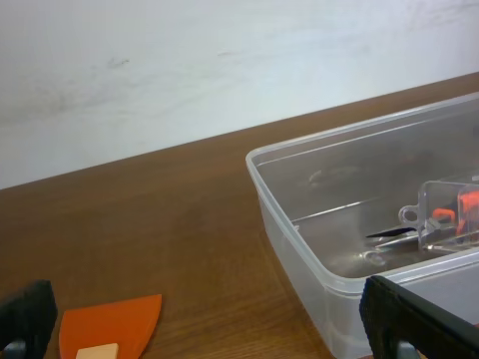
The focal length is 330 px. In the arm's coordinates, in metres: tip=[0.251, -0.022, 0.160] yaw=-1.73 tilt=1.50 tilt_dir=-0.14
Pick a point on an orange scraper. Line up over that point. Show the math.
Orange scraper: pixel (120, 322)
Where the gripper would land: below the picture
Offset right in the picture: about -0.114 m
Offset up in the picture: about 0.121 m
Picture right, in the arm's axes = (cos(yaw), sin(yaw)) = (cos(-1.73), sin(-1.73)) = (-0.159, -0.987)
Picture up, in the arm's axes = (-sin(yaw), cos(yaw)) = (0.987, -0.159)
Move = offset right * picture right + offset up * picture up = -0.114 * (-0.159, -0.987) + 0.121 * (0.987, -0.159) = (0.138, 0.093) m
Target = tip + move = (0.251, -0.022) + (0.138, 0.093) = (0.389, 0.071) m
Length of the move = sqrt(0.138^2 + 0.093^2) = 0.166 m
Lined up before moving (within 0.02 m)? 0.166 >= 0.02, so no
